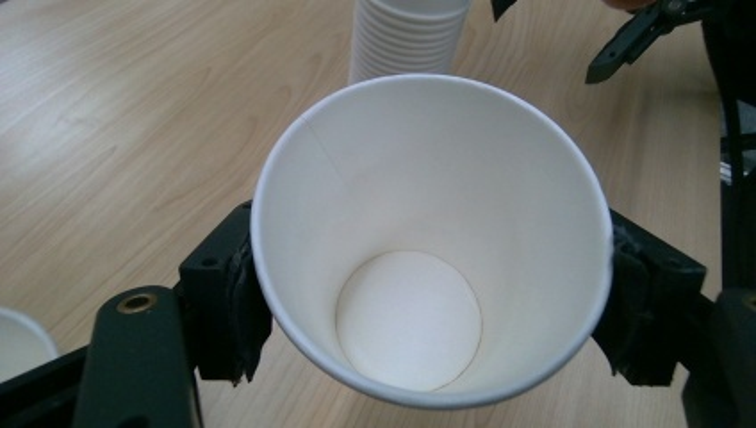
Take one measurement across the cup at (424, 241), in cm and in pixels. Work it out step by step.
True size ≈ 7.2 cm
Edges: (252, 241), (610, 241)
Size in the image = 610 - 252 = 358 px
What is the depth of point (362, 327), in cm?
12.8
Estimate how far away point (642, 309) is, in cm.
7.1
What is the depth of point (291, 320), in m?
0.069
